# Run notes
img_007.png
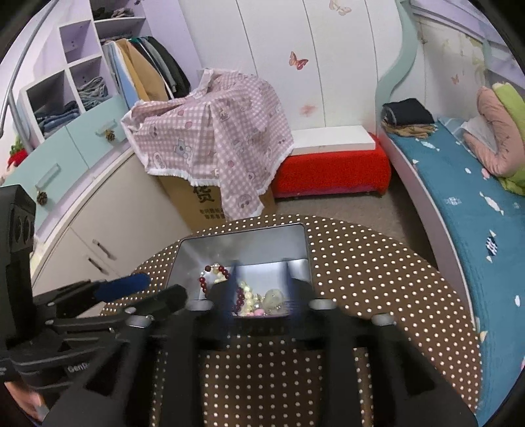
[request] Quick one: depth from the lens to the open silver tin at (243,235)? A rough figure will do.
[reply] 0.22 m
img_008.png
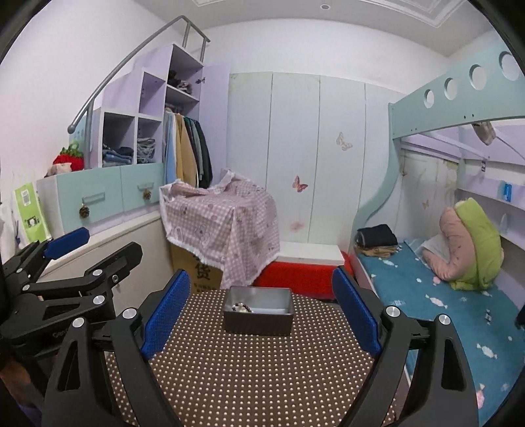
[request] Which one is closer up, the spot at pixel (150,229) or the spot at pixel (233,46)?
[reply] The spot at pixel (150,229)
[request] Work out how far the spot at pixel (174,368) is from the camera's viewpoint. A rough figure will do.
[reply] 0.28 m
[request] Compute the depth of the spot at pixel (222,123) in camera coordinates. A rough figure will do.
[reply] 1.55 m
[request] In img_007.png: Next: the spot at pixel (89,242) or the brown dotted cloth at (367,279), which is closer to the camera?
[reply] The brown dotted cloth at (367,279)
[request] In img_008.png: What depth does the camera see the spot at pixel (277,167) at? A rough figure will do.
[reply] 1.64 m
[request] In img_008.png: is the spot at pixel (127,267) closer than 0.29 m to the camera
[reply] Yep
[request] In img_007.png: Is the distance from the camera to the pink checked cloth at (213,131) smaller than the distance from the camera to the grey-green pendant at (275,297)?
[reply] Nope
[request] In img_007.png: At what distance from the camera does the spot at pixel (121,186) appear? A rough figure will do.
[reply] 0.72 m
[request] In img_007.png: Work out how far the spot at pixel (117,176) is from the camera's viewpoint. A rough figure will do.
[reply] 0.70 m
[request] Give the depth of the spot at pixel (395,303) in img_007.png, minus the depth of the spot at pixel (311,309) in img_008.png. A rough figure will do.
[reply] -0.30 m
